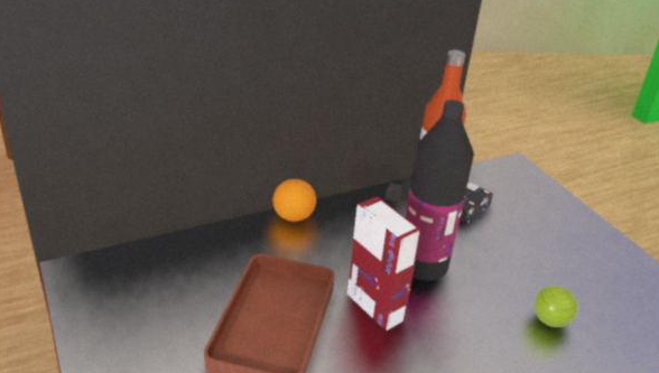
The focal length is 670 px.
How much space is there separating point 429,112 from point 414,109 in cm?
40.0

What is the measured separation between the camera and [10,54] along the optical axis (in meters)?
1.126

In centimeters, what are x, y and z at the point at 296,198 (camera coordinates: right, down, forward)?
(-5.8, 2.2, 118.1)

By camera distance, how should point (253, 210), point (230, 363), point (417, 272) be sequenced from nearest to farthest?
point (230, 363) → point (417, 272) → point (253, 210)

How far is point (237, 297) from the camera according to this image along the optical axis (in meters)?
1.036

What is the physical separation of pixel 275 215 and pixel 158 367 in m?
0.384

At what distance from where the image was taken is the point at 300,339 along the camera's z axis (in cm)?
99.2

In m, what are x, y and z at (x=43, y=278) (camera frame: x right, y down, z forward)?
(-0.453, 0.145, 1.065)

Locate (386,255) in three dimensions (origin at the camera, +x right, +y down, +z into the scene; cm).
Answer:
(8.2, 10.0, 96.0)

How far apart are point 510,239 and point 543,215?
0.113 metres

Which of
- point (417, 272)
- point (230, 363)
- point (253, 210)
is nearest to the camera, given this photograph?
point (230, 363)

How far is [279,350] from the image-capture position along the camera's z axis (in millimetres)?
974

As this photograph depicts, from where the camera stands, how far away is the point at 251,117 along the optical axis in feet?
4.624

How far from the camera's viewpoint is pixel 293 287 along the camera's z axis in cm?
108.1

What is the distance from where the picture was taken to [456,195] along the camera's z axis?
40.36 inches

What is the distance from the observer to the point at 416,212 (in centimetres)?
105.7

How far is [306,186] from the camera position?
3.941 ft

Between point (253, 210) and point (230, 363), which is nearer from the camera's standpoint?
point (230, 363)

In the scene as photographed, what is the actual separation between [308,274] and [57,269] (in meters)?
0.404

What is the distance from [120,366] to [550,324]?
64.1 centimetres

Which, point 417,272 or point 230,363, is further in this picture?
point 417,272

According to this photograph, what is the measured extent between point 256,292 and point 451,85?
1.622 ft
